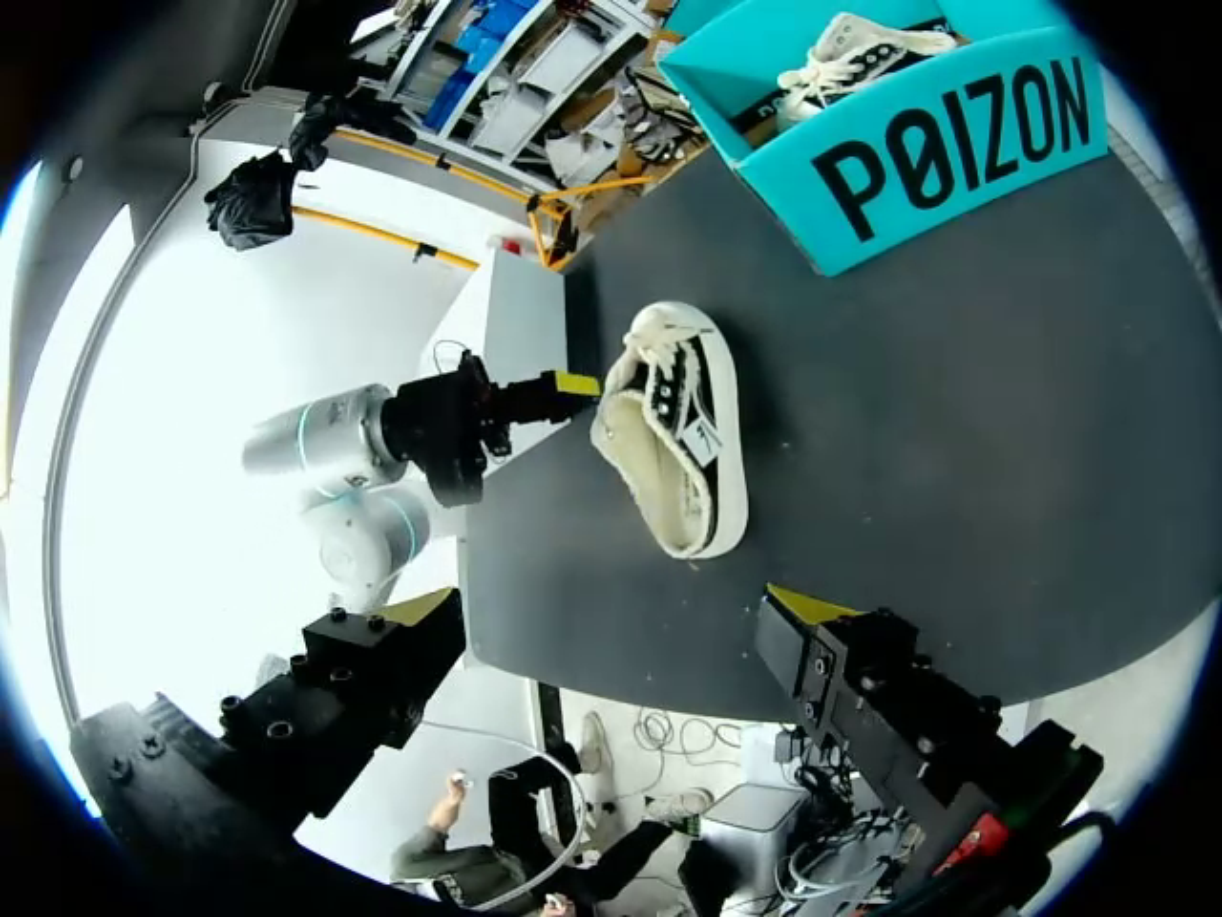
Question: Any idea how wide the shoe located at (663, 428) is? Roughly is fine.
Answer: I'd say 125 millimetres.

